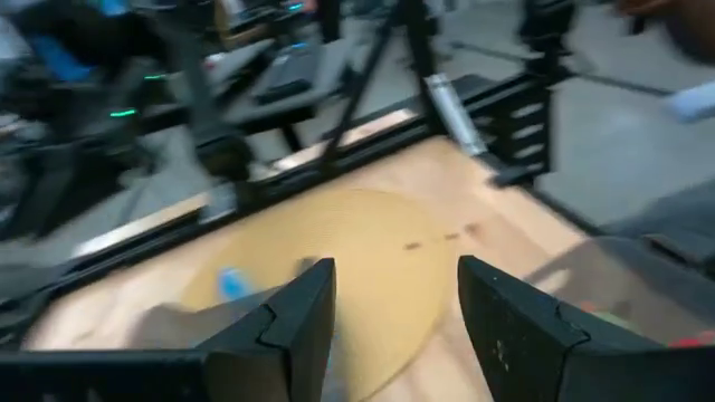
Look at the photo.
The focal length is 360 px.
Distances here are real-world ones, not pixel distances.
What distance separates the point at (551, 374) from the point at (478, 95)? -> 69.4 cm
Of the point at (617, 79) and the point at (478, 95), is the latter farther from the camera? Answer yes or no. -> no
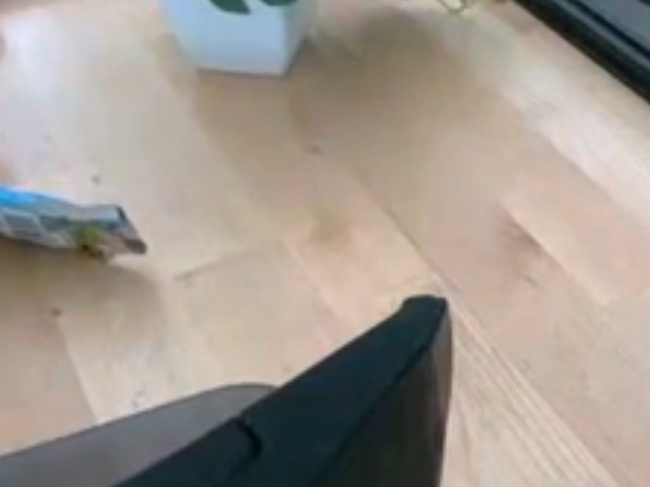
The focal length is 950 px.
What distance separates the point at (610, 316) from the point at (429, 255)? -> 8.3 cm
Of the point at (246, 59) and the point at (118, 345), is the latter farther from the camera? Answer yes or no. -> no
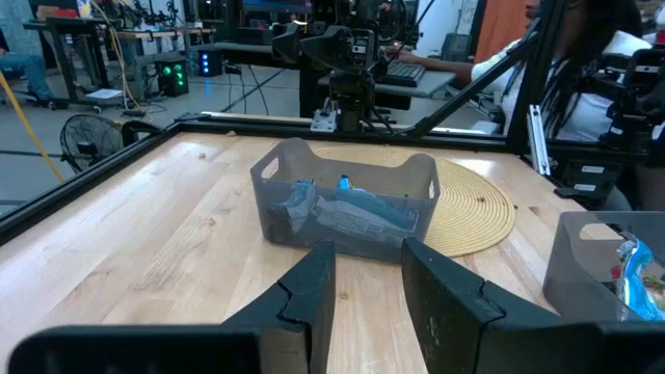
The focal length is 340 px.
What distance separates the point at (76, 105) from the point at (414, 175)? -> 458.9 cm
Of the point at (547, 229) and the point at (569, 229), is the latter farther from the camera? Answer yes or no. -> no
